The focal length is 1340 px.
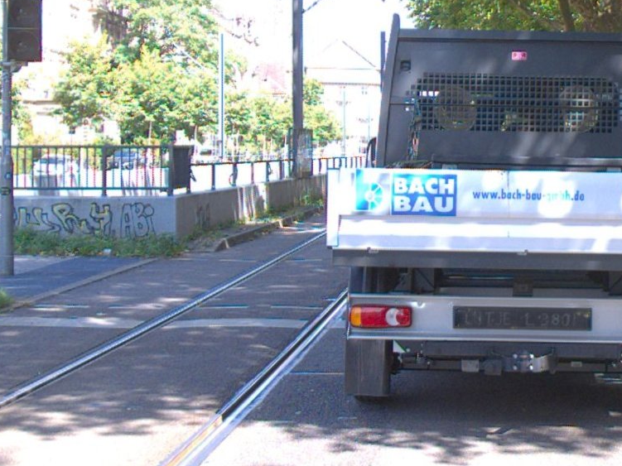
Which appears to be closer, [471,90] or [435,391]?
[435,391]

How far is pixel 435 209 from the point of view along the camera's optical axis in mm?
6774

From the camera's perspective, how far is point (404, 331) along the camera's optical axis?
728cm

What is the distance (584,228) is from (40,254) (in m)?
13.3

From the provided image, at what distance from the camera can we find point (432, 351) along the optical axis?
7173 mm

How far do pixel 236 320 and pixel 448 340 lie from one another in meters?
5.02

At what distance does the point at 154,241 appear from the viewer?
19.7 metres

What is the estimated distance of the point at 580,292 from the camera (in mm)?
7900

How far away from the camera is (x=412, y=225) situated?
680cm

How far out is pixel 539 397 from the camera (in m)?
7.97

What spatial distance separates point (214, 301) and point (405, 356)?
6683 mm

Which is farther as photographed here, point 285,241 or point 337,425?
point 285,241

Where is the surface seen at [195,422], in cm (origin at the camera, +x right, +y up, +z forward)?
(-63, -100, 770)

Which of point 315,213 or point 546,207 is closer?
point 546,207

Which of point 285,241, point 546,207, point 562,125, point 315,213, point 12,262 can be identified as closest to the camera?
point 546,207

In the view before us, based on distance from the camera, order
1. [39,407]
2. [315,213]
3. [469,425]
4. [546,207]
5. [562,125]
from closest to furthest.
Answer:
[546,207] → [469,425] → [39,407] → [562,125] → [315,213]

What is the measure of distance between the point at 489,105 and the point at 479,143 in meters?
0.26

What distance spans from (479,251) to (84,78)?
7184 centimetres

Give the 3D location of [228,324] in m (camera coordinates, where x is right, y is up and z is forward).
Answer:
(-0.70, -0.74, 11.88)

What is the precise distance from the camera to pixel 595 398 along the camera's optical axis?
812cm

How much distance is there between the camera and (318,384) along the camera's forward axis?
8.80m

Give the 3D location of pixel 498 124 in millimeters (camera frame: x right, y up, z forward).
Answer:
(1276, 707, 9103)

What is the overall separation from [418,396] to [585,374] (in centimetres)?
116
